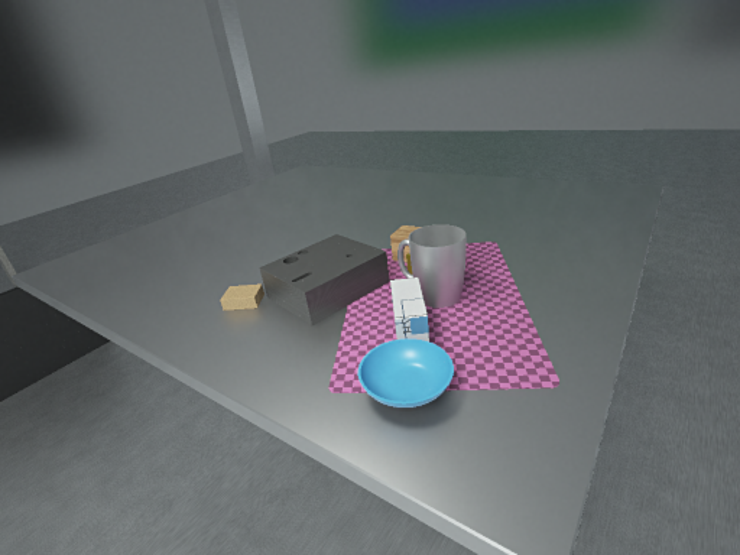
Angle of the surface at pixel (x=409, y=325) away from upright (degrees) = 1
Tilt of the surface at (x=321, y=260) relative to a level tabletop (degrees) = 0
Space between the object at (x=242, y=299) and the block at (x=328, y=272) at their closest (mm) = 9
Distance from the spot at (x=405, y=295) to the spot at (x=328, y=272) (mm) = 142
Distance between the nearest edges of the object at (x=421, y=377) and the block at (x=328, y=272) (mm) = 139
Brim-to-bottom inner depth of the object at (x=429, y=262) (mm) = 99
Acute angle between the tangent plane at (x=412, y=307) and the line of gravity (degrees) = 90
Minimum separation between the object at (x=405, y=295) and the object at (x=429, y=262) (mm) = 9
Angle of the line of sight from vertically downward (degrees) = 62
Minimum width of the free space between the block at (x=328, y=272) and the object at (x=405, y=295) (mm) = 73
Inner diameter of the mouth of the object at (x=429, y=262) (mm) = 80
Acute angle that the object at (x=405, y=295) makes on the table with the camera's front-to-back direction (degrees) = 3
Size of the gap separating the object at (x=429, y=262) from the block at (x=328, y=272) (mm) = 31
